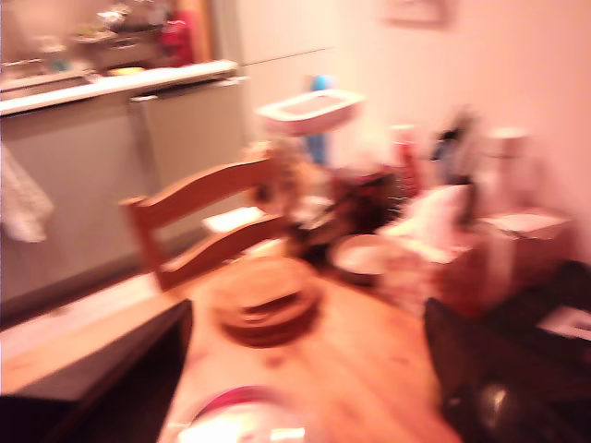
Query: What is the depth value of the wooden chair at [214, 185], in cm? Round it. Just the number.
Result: 83
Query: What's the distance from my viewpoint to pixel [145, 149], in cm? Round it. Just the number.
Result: 182
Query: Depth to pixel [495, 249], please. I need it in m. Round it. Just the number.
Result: 0.60
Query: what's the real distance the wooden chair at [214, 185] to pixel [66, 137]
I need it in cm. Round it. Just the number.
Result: 113
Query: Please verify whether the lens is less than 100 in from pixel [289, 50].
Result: yes
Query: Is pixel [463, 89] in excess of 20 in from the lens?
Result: yes
